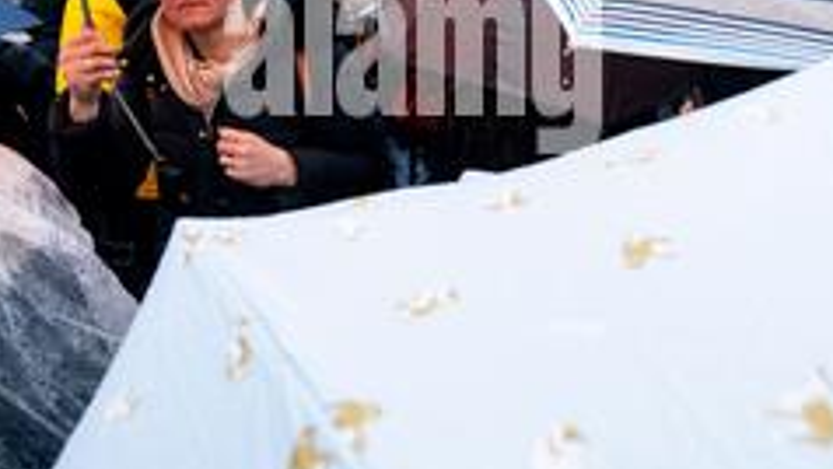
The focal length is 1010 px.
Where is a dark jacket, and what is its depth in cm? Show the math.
Pixel: (194, 159)
Edge pixels: (57, 162), (383, 152)
Apparent span = √((383 - 57)² + (162 - 152)²) = 326 px
Actual span ≈ 55.2 cm
Depth = focal length · actual span / apparent span = 1010 · 55.2 / 326 = 171.0 cm
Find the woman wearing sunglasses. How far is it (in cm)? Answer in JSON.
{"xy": [197, 99], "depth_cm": 167.5}
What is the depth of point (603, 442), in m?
0.749
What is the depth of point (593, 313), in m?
0.826
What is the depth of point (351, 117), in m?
1.741
